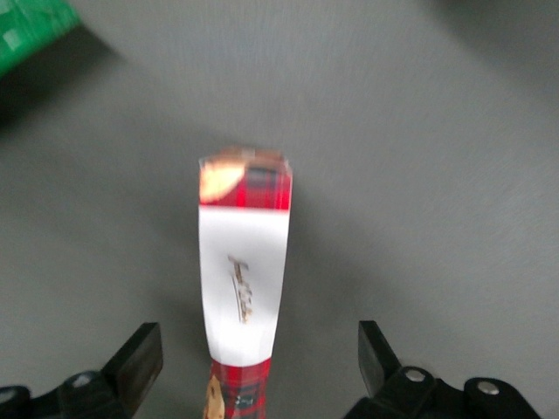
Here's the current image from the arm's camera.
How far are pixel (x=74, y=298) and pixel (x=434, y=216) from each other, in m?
0.227 m

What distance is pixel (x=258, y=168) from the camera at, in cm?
15.8 cm

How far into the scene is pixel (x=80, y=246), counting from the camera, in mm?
203 mm

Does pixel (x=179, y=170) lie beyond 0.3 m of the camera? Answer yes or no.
no

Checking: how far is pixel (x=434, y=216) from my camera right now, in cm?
20.1 cm

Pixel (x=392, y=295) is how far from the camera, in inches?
8.4 in

